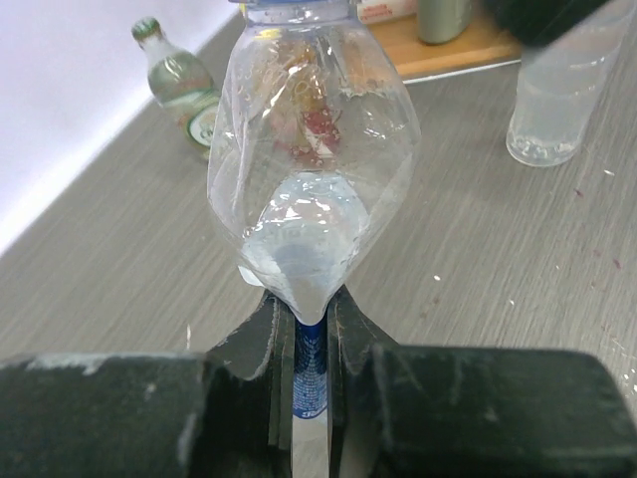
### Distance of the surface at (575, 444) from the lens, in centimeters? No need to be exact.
The surface at (575, 444) lies at roughly 3 cm from the camera.

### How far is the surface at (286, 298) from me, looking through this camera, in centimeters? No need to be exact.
The surface at (286, 298) has a depth from the camera of 10 cm.

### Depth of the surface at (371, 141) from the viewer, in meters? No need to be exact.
Relative to the camera, the surface at (371, 141) sits at a depth of 0.10 m.

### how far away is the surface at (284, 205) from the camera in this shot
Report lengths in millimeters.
The z-distance from the camera to the surface at (284, 205) is 98 mm.

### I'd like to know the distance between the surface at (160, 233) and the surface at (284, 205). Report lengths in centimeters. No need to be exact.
The distance of the surface at (160, 233) from the surface at (284, 205) is about 40 cm.

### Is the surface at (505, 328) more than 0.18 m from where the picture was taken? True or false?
true

